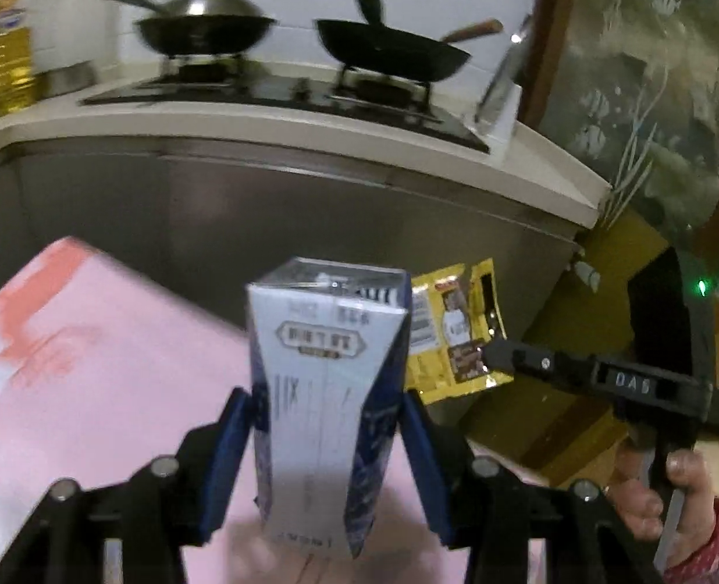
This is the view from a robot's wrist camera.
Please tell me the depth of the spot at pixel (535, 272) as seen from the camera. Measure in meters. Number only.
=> 0.627
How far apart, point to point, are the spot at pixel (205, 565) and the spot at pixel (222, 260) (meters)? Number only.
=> 0.536
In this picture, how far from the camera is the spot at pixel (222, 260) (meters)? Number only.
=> 0.619
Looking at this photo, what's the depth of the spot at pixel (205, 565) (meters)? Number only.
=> 0.160
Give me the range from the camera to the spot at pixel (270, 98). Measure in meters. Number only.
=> 0.512
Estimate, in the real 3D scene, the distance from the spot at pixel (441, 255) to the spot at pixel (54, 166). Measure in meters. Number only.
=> 0.755
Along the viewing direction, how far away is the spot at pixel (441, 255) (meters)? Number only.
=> 0.609
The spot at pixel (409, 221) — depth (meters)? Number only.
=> 0.572
